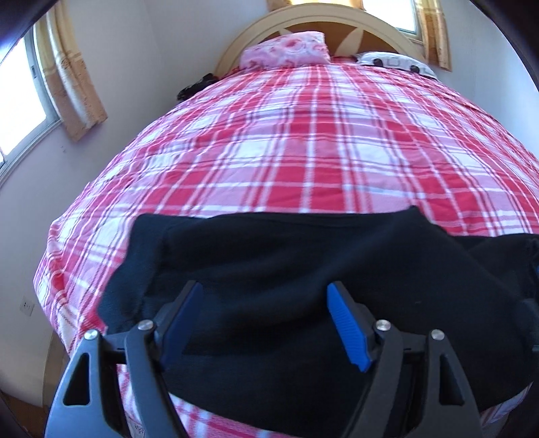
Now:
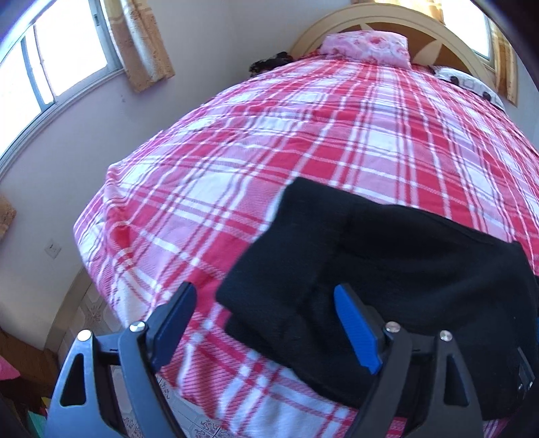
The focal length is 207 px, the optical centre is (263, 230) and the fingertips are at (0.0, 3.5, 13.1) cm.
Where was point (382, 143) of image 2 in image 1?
[250, 151]
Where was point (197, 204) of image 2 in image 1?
[100, 248]
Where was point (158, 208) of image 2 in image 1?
[79, 255]
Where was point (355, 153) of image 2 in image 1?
[218, 170]
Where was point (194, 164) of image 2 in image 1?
[101, 213]
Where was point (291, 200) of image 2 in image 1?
[133, 235]
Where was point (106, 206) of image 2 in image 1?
[48, 259]
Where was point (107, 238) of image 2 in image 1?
[50, 285]
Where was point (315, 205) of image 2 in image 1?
[146, 235]
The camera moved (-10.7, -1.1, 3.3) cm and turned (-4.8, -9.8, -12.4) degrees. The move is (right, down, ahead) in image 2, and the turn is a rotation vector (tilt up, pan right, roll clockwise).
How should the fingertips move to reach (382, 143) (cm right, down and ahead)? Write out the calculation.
Match in image 1: (250, 151)
Lens distortion: too large to triangulate
Depth: about 22.6 cm
Right of the camera: about 15.9 cm
Down from the camera: about -11.6 cm
Offset = (right, down, depth) - fingertips = (15.9, -11.6, 22.6) - (0.0, 3.5, 13.1) = (15.9, -15.1, 9.5) cm
If I closed now, would that point be between the fingertips? no
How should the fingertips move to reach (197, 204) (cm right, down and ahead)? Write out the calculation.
Match in image 1: (100, 248)
Lens distortion: too large to triangulate
Depth: about 21.1 cm
Right of the camera: about -7.0 cm
Down from the camera: about -2.7 cm
Offset = (right, down, depth) - fingertips = (-7.0, -2.7, 21.1) - (0.0, 3.5, 13.1) = (-7.0, -6.2, 8.0) cm
If I closed now, would that point be between the fingertips? no
